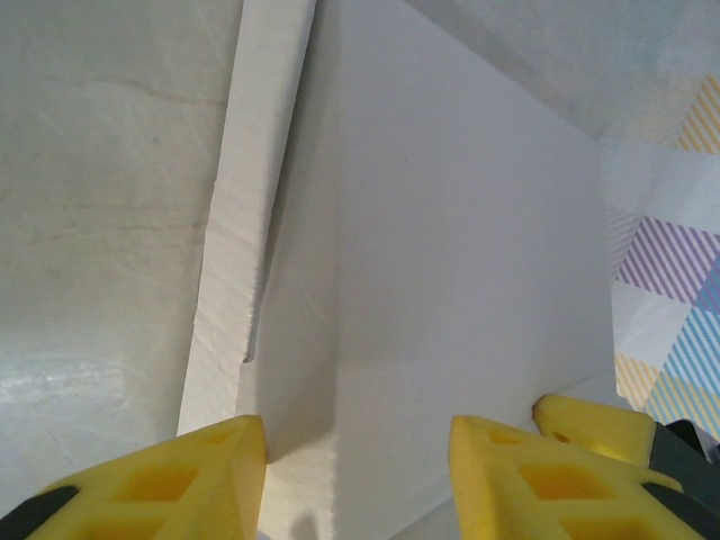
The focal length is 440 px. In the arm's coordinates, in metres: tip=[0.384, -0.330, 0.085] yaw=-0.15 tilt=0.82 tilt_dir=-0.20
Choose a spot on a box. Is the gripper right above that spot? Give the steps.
Box: at (451, 224)
Going straight down, the gripper lands at: (332, 420)
Gap right in the picture ≈ 0.061 m
Gap up in the picture ≈ 0.025 m
Picture right, in the arm's axes = (cos(yaw), sin(yaw)) = (cos(-0.15), sin(-0.15)) = (0.989, -0.149)
Picture up, in the arm's axes = (-sin(yaw), cos(yaw)) = (0.149, 0.989)
Move = gap right × picture right + gap up × picture up = 0.061 × (0.989, -0.149) + 0.025 × (0.149, 0.989) = (0.064, 0.016) m
Goal = tip + move = (0.384, -0.330) + (0.064, 0.016) = (0.448, -0.314) m
Length of the move = √(0.064² + 0.016²) = 0.066 m
Lined up (within 0.02 m)? 0.066 ≥ 0.02, so no
